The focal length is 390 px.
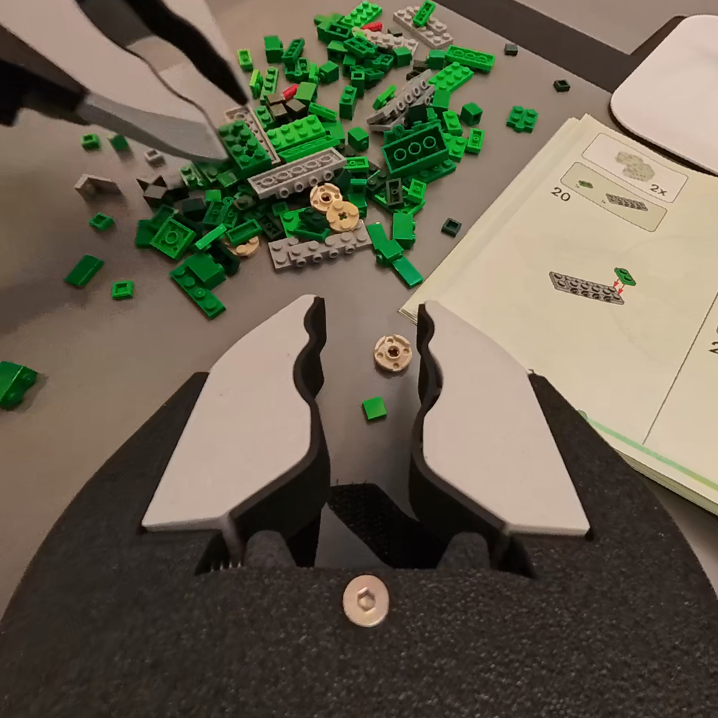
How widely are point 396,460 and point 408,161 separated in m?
0.15

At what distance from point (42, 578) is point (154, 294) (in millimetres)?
143

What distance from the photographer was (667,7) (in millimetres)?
273

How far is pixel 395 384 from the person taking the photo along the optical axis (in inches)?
6.44

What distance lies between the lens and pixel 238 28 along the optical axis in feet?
0.85

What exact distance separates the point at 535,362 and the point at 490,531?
11.7 centimetres

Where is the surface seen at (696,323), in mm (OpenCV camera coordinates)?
(147, -16, 164)

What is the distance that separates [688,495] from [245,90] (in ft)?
0.80

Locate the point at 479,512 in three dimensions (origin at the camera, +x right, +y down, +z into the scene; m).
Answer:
(0.020, 0.025, 0.065)

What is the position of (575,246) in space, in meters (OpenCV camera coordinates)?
(0.109, -0.057, 0.188)

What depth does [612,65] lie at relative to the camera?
0.24 m

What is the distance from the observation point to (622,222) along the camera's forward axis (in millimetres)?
193

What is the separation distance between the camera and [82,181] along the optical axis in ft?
0.64

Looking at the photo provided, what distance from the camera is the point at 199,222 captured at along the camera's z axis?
19.5cm

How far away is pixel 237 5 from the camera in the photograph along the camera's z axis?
0.27m

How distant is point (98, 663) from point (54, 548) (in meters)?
0.02

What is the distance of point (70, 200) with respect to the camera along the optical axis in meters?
0.20

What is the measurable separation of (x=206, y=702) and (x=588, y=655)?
0.140 ft
